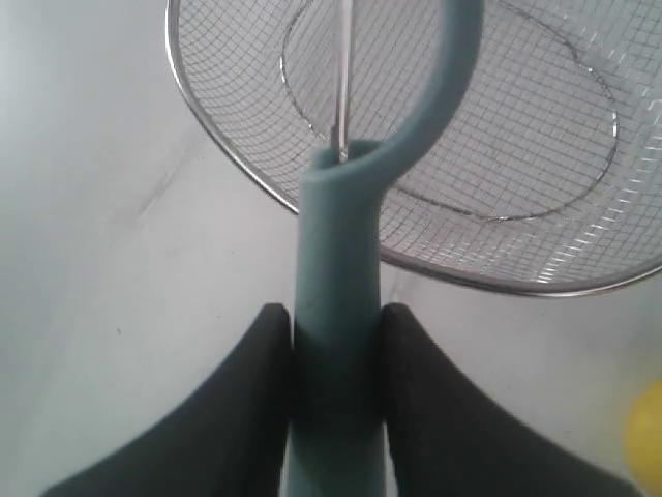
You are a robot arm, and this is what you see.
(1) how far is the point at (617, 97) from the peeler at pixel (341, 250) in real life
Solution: Around 10.2 inches.
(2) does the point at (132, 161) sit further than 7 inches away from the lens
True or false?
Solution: True
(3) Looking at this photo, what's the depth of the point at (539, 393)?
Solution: Looks like 10.8 inches.
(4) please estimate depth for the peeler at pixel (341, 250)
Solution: The camera is 4.3 inches from the peeler at pixel (341, 250).
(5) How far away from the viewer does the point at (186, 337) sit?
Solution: The depth is 13.0 inches.
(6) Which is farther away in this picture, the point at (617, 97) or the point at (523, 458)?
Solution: The point at (617, 97) is deeper.
